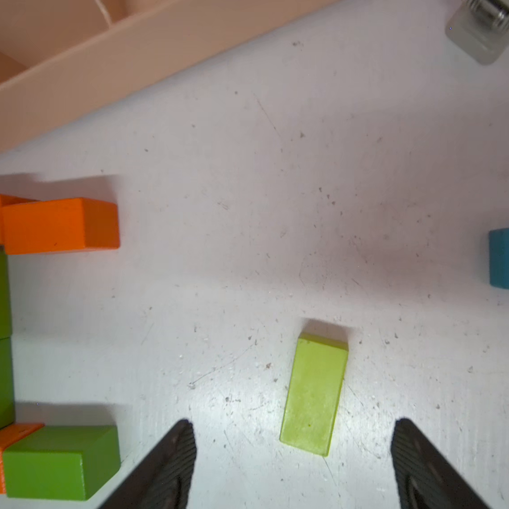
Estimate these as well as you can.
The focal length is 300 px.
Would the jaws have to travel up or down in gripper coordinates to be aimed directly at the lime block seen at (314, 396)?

down

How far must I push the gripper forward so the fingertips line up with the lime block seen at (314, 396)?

6.1 centimeters

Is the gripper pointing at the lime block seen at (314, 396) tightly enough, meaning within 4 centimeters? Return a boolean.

false

